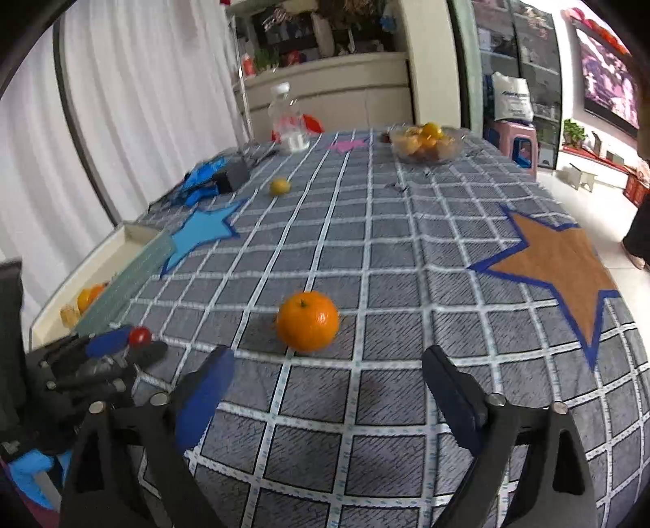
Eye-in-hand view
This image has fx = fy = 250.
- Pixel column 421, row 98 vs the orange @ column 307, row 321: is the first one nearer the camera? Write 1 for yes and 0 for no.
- 0
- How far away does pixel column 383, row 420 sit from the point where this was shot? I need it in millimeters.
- Maybe 112 mm.
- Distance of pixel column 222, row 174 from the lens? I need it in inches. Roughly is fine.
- 14 in from the camera.
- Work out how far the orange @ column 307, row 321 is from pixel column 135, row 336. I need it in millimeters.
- Close to 160 mm.
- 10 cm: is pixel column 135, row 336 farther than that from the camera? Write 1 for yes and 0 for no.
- 1
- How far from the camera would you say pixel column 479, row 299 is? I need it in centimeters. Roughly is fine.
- The depth is 15 cm.
